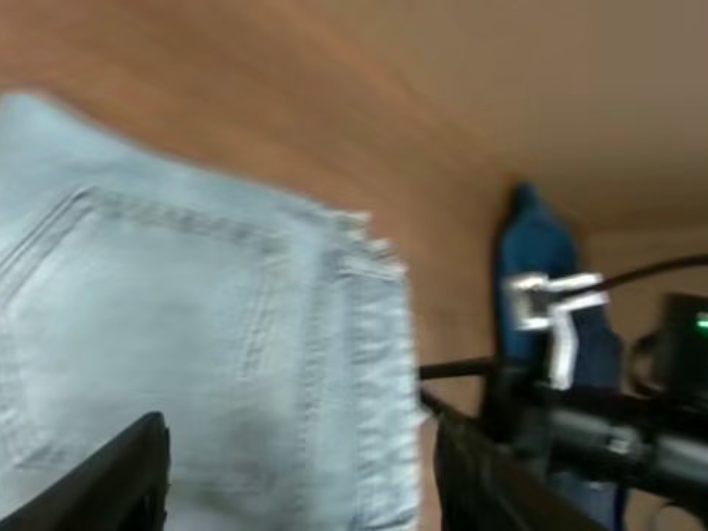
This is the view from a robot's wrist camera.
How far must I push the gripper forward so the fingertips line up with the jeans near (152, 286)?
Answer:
~16.2 centimetres
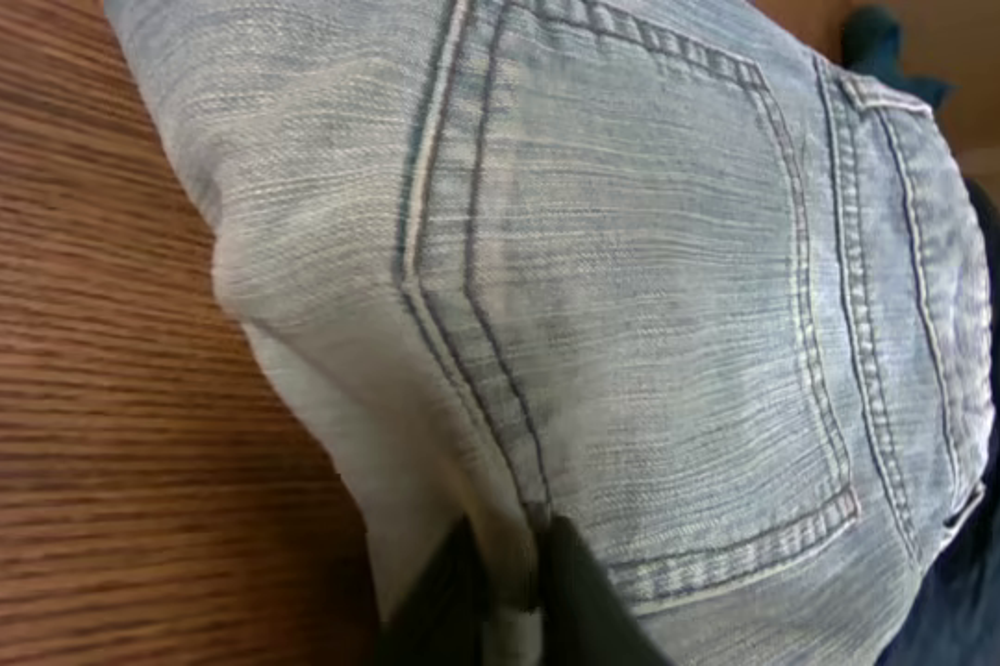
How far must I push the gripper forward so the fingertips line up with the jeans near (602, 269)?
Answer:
~4.2 centimetres
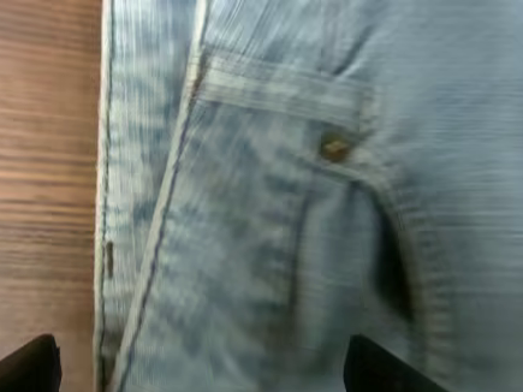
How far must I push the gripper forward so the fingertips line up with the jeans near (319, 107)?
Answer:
~5.0 centimetres
